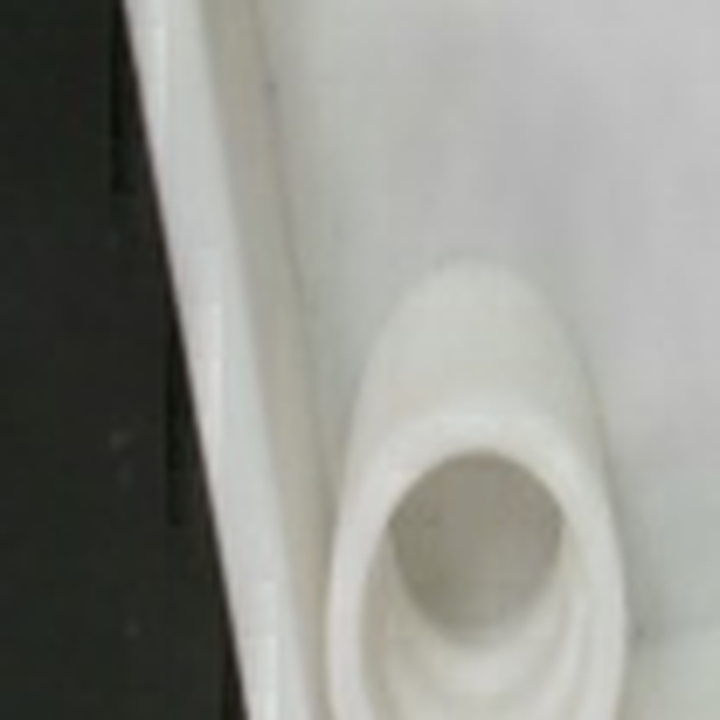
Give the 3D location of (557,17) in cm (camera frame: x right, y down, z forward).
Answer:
(2.4, -2.3, 13.0)

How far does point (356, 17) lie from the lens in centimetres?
13.2

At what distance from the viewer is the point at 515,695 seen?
0.130 meters

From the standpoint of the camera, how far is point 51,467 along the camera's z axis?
0.488 feet

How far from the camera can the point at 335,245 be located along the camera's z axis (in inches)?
5.40

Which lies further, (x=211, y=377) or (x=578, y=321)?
(x=578, y=321)

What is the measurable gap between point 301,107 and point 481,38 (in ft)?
0.073

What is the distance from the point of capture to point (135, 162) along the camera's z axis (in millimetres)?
139

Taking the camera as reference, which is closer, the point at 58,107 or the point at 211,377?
the point at 211,377

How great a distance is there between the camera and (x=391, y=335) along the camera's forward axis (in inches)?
5.28

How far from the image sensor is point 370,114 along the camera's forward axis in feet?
0.439

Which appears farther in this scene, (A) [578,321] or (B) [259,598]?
(A) [578,321]

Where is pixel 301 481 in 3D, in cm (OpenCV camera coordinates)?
(-0.7, 0.8, 12.8)

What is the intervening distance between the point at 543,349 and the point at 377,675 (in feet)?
0.093

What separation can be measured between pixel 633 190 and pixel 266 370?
49 mm

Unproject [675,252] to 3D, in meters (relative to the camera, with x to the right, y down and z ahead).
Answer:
(0.040, -0.008, 0.135)

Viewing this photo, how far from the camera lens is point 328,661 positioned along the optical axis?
118 millimetres

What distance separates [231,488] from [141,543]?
0.039 m

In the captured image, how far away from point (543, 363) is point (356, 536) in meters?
0.025

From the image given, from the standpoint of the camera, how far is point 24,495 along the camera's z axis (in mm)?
150

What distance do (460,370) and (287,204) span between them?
2.8 centimetres
